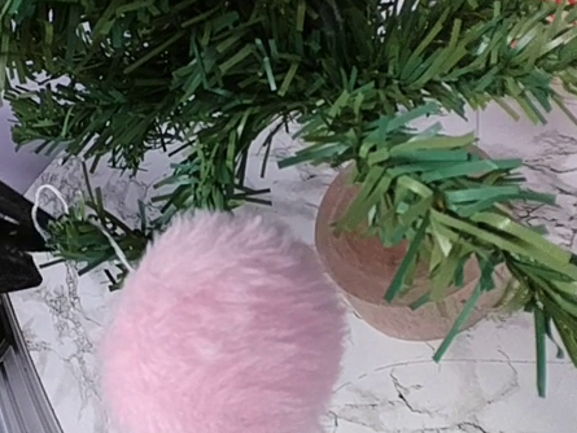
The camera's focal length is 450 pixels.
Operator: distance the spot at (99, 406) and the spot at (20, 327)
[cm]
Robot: approx 18.9 cm
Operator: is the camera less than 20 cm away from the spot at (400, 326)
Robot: no
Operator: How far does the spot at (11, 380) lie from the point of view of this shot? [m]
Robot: It's 0.379 m away.
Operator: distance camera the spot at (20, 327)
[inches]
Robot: Maybe 16.6 in.
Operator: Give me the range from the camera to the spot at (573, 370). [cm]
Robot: Maybe 18.6 cm.
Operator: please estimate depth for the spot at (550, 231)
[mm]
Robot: It's 233 mm away.
